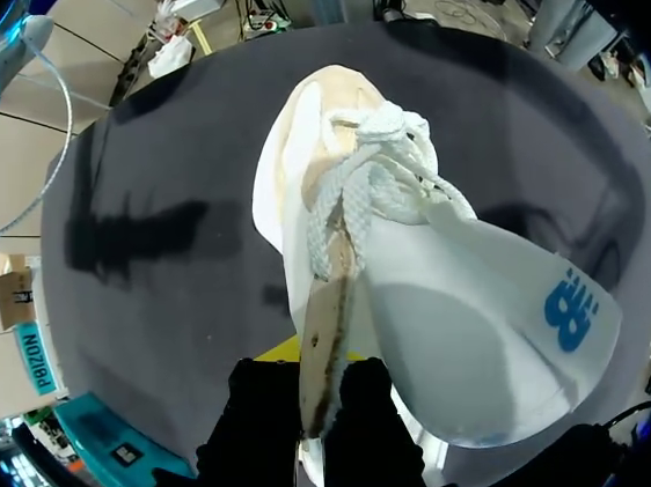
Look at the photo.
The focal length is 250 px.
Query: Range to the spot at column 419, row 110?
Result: Looks like 19.2 centimetres.
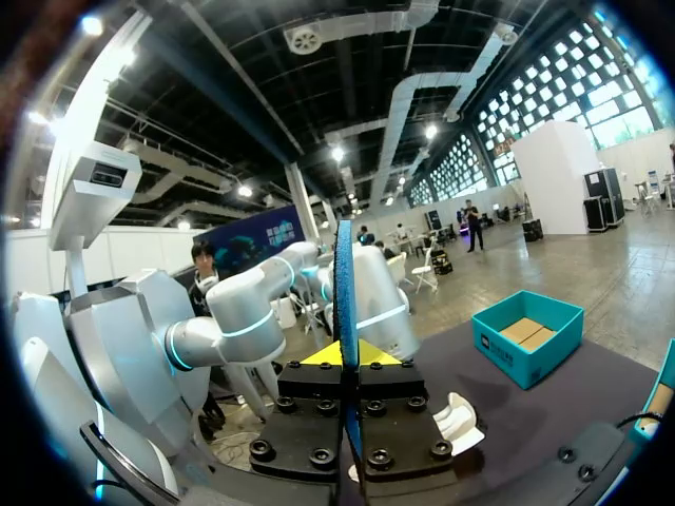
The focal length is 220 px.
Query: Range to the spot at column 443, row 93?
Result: Looks like 458.1 centimetres.
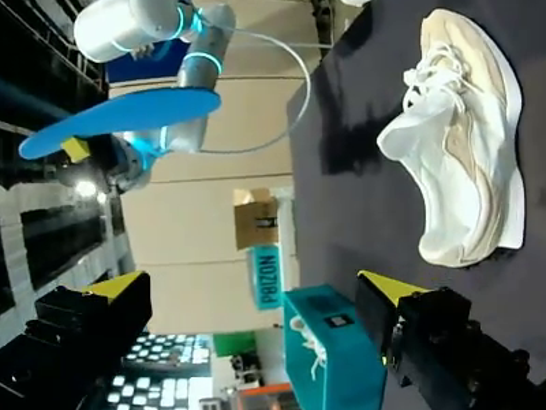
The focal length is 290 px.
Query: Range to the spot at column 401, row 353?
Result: Looks like 6.9 centimetres.
